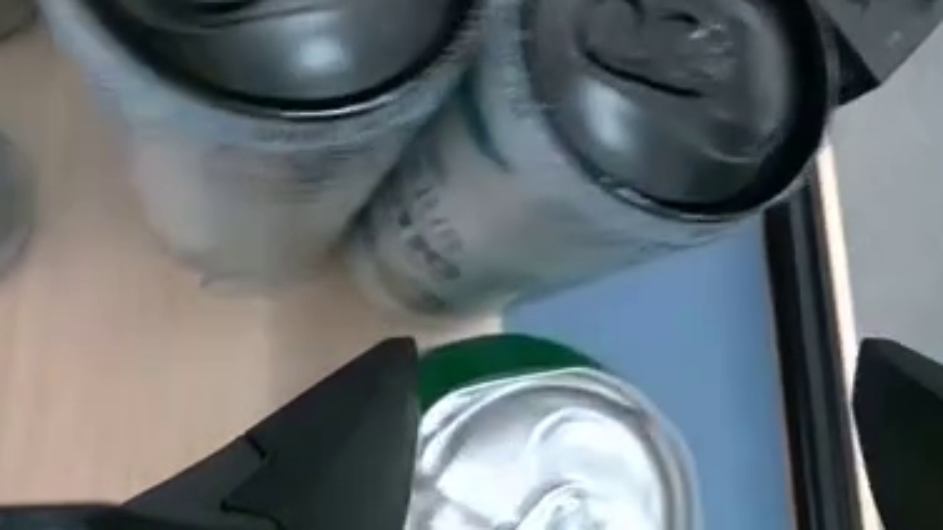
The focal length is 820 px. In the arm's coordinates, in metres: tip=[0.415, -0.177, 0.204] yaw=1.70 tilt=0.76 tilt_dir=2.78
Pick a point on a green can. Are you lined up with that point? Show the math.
Green can: at (539, 511)
Spot straight below the gripper: (553, 401)
Offset right in the picture ≈ -0.003 m
Offset up in the picture ≈ -0.018 m
Picture right, in the arm's axes = (cos(yaw), sin(yaw)) = (cos(1.70), sin(1.70)) = (-0.129, 0.992)
Picture up, in the arm's axes = (-sin(yaw), cos(yaw)) = (-0.992, -0.129)
Move = offset right · picture right + offset up · picture up = -0.003 · (-0.129, 0.992) + (-0.018) · (-0.992, -0.129) = (0.018, -0.001) m
Goal = tip + move = (0.415, -0.177) + (0.018, -0.001) = (0.433, -0.178) m
Distance to move = √(0.018² + (-0.001)²) = 0.018 m
Lined up (within 0.02 m)? 0.018 < 0.02, so yes
